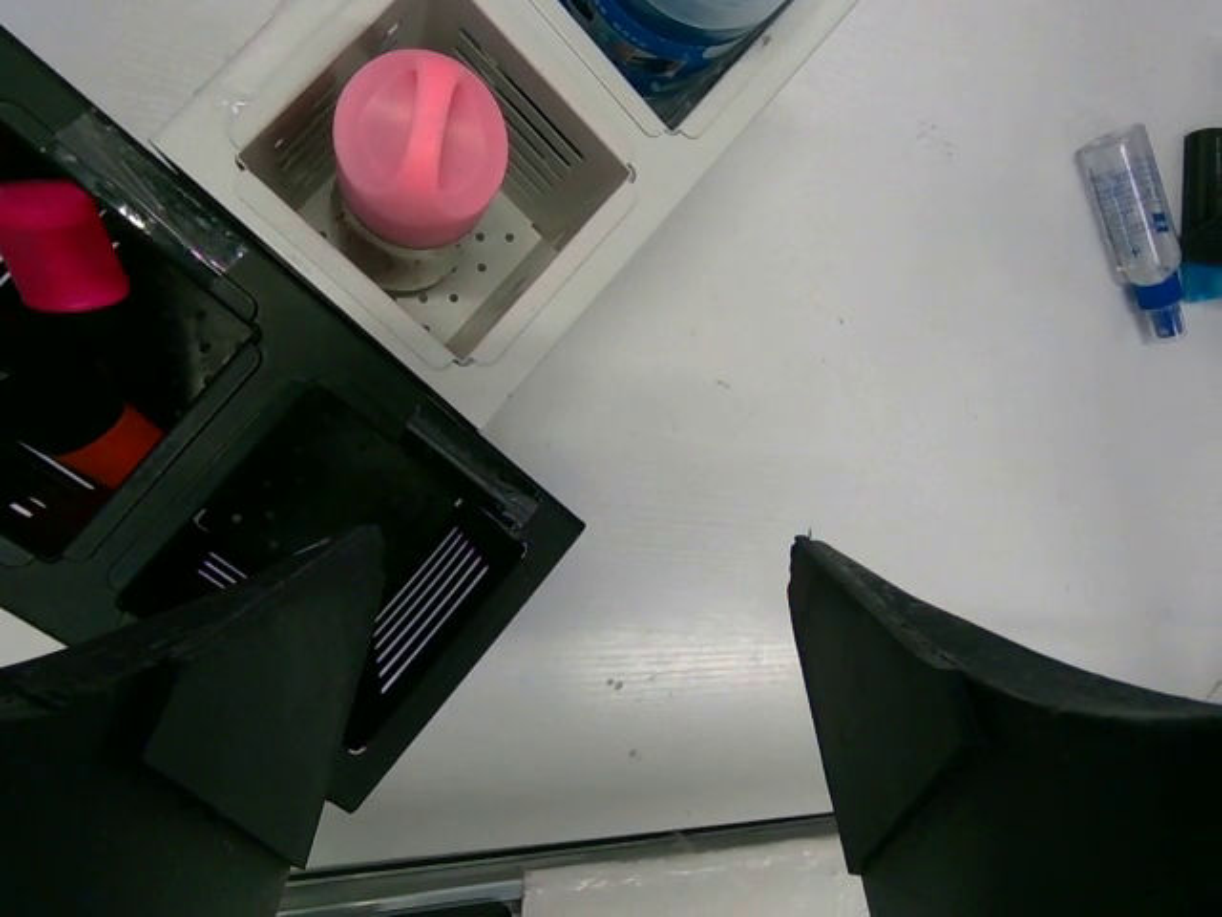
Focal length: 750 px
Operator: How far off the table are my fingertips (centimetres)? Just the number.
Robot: 20.0
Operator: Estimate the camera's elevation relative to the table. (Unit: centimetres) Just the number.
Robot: 33.9
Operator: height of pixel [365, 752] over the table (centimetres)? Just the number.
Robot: 13.1
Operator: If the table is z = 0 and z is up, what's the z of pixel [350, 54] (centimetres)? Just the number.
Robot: 12.7
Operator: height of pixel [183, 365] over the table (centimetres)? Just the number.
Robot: 2.9
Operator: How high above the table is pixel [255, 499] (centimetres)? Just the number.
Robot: 2.5
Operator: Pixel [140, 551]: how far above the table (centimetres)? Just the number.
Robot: 13.1
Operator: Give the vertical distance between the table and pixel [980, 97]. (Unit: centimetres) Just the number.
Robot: 0.0
